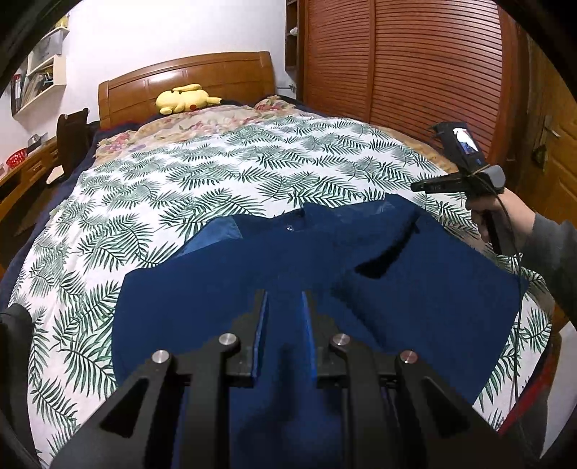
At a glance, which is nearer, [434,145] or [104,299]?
[104,299]

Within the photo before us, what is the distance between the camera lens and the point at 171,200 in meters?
0.429

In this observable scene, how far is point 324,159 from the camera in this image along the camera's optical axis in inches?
22.33

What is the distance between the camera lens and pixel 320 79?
118.7 cm

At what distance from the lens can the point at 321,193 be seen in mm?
439

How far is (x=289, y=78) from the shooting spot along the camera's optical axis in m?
1.661

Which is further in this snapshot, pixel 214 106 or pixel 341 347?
pixel 214 106

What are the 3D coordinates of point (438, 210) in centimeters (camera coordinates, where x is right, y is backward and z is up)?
(33.2, -39.9, 6.6)

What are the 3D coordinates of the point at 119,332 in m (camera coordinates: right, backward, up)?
(-0.175, -0.167, -0.096)

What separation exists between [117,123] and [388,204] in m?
1.821

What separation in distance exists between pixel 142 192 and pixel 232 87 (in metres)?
1.441

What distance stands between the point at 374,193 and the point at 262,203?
0.236 meters

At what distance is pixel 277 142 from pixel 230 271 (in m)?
0.568

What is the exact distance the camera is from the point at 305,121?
847 millimetres

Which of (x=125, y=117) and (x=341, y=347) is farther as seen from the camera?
(x=125, y=117)

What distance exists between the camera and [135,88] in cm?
107.3

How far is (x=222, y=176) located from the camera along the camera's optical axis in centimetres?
50.6

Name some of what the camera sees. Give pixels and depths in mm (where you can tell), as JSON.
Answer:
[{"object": "wooden headboard", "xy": [188, 78], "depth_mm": 1226}, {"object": "desk", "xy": [25, 170]}, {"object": "yellow plush toy", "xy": [186, 98], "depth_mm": 1176}, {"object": "leaf-print bedspread", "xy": [202, 173], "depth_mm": 523}, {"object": "slatted wooden wardrobe", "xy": [404, 69], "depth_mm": 650}, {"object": "dark chair", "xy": [72, 141]}]
